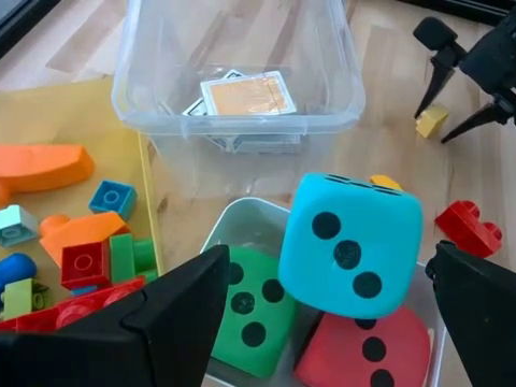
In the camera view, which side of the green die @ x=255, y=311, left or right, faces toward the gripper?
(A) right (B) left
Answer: (A)
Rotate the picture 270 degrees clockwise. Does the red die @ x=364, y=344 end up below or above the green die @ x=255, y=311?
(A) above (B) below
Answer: (A)
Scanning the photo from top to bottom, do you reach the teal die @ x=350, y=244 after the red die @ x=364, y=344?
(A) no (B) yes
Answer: (A)
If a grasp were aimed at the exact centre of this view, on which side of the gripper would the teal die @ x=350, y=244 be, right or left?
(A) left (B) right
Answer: (B)
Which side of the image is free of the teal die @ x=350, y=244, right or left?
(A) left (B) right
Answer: (A)
